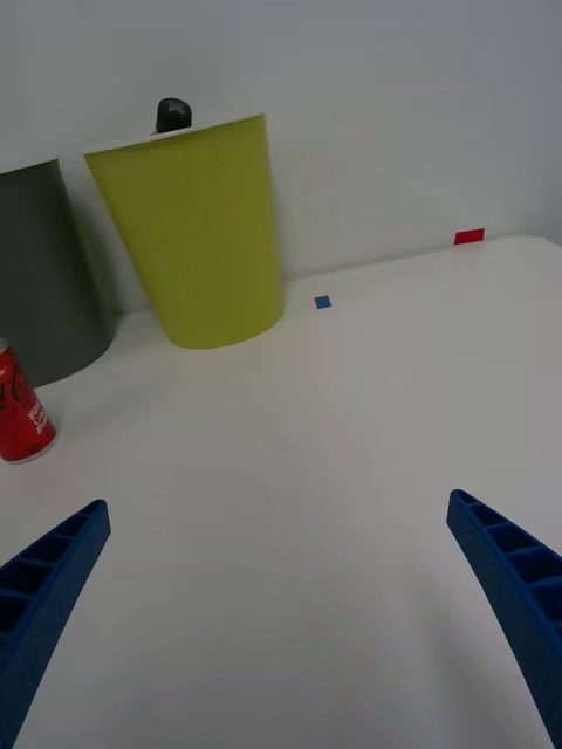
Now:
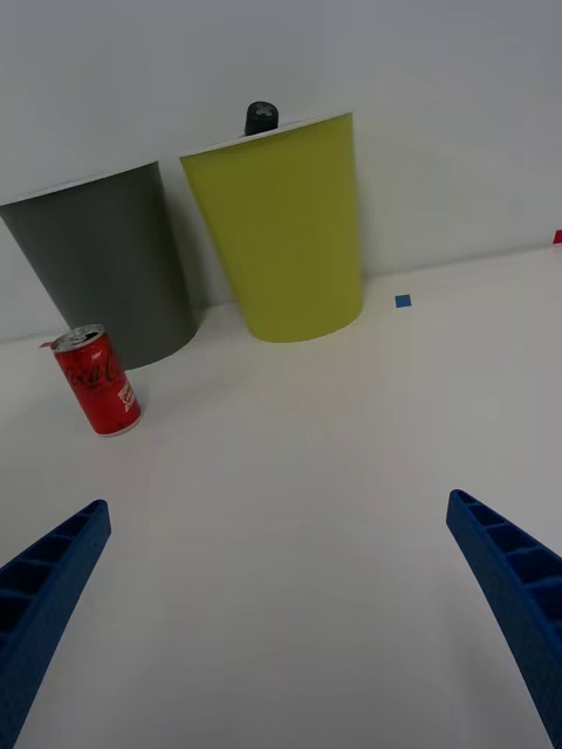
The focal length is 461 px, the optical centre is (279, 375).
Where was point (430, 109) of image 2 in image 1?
[338, 114]
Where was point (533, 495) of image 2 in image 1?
[465, 483]
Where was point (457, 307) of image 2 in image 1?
[375, 306]
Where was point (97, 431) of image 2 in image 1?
[5, 458]
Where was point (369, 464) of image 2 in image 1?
[307, 467]
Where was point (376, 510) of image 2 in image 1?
[319, 514]
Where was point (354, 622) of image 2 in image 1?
[309, 632]
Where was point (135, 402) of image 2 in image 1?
[48, 422]
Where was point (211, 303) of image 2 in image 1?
[125, 311]
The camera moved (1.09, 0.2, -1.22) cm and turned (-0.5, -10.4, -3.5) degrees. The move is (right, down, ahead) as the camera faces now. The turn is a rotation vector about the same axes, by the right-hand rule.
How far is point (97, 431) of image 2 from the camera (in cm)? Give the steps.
Match in image 1: (5, 458)
Lens distortion: small
Corrected for the turn = (5, 458) rotated by (0.5, 10.4, 3.5) degrees = (105, 434)
Parallax in x = 105 - 97 = 8 px, too small to triangulate
Estimated depth ≈ 47.1 cm
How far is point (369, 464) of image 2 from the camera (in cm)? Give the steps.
Match in image 1: (307, 467)
Lens distortion: small
Corrected for the turn = (307, 467) rotated by (0.5, 10.4, 3.5) degrees = (387, 469)
Parallax in x = 387 - 369 = 18 px
Pixels from centre = 387 - 279 = 108 px
Depth = (focal length × move right - pixels from centre × move ahead) / parallax = (461 × 1.09 - 108 × (-1.22)) / 18 = (502.49 - (-131.76)) / 18 = 634.25 / 18 = 35.2 cm
